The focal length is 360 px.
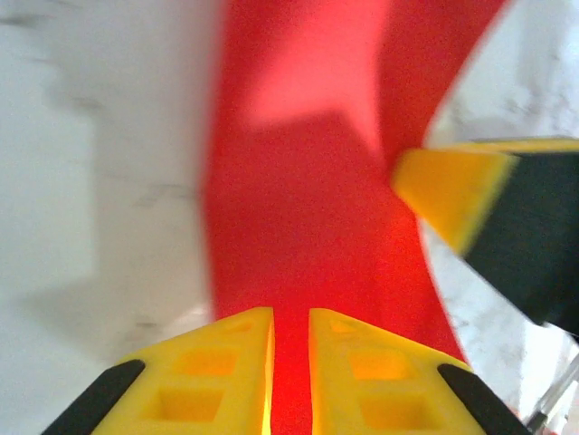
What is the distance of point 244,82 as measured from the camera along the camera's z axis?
0.089 m

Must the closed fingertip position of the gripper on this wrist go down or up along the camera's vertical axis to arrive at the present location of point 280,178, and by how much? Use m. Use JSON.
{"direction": "up", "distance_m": 0.041}

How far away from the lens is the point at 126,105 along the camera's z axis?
0.241ft

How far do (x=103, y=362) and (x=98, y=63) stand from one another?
2.65 inches

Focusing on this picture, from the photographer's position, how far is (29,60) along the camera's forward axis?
0.204 feet

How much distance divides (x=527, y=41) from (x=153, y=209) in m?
0.195

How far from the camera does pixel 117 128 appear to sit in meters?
0.073

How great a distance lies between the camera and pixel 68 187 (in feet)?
0.232

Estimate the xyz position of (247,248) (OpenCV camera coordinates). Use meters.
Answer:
(-0.012, 0.010, 0.104)

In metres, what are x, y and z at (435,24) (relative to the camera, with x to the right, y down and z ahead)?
(0.054, -0.069, 0.128)

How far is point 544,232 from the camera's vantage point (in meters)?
0.109

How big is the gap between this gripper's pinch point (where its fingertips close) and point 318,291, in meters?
0.037

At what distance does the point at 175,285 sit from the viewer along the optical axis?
0.299ft

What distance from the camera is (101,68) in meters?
0.069

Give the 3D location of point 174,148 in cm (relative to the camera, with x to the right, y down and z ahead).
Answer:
(-2.6, -1.6, 8.2)

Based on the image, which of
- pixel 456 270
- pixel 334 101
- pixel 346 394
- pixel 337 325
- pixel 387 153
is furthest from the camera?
pixel 456 270

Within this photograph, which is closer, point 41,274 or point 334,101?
point 41,274

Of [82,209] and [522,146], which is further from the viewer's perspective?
[522,146]

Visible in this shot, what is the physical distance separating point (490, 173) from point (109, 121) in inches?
4.12

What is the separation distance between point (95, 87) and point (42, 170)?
0.019 meters

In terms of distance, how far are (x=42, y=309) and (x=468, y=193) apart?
0.389ft

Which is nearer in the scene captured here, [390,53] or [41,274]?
[41,274]

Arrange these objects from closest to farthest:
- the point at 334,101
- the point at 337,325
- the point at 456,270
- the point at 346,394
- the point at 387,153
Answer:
the point at 346,394 < the point at 337,325 < the point at 334,101 < the point at 387,153 < the point at 456,270

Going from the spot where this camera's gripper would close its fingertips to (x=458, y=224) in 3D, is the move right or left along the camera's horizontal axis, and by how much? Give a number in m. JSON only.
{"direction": "right", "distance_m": 0.055}

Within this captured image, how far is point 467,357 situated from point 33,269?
258 mm

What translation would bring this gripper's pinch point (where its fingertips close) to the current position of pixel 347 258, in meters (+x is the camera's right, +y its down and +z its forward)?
(0.022, -0.013, 0.041)

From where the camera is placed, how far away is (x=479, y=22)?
14.4cm
